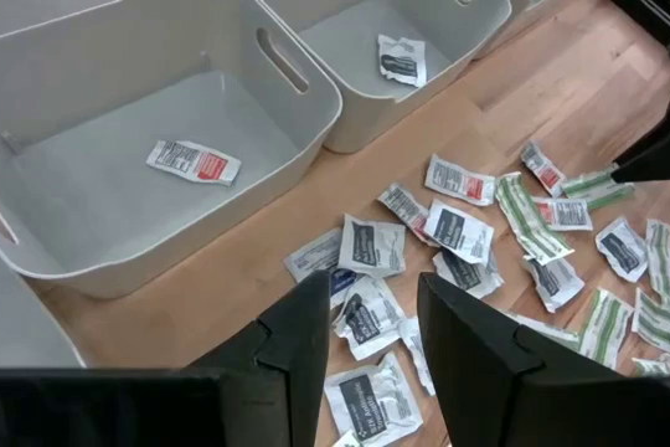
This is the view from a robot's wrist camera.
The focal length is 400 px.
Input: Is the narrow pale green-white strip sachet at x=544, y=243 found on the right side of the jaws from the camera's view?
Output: yes
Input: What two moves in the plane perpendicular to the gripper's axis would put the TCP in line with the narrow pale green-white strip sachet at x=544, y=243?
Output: 0.160 m right and 0.073 m down
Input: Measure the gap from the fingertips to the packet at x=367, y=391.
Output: 0.175 m
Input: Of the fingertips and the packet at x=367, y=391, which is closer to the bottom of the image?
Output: the packet at x=367, y=391
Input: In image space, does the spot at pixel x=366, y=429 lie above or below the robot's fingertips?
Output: below
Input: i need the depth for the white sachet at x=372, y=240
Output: 0.304 m
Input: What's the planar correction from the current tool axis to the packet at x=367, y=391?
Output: 0.007 m right and 0.134 m down
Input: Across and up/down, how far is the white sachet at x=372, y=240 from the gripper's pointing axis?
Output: 0.013 m right and 0.058 m down
